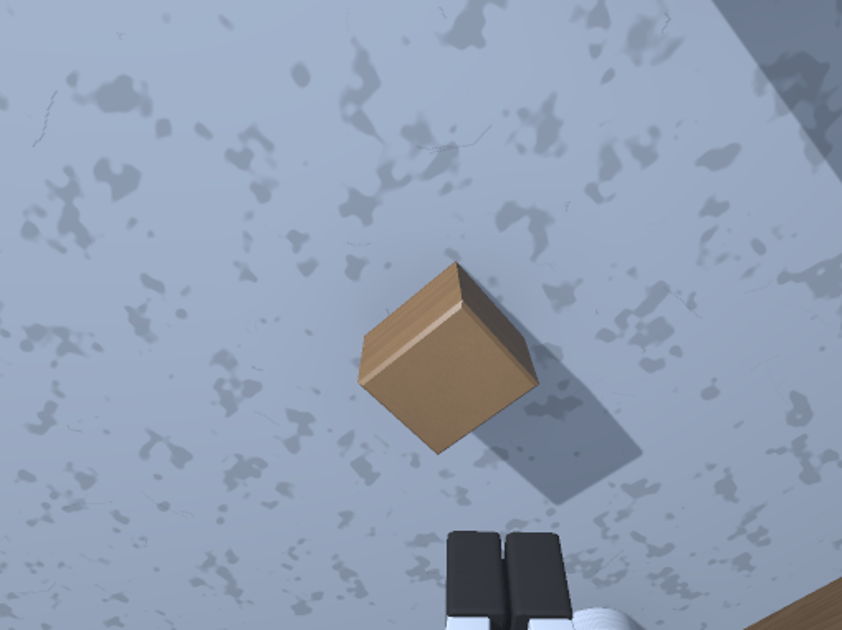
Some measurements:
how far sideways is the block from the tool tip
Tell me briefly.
Roughly 0.010 meters to the left.
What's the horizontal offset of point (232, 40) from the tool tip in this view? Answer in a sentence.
I'd say 0.060 meters to the left.
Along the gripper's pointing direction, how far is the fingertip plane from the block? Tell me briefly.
0.060 meters from the fingertips.
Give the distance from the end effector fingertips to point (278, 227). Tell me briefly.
Roughly 0.107 meters.
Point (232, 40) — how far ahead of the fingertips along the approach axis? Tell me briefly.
Approximately 0.091 meters.
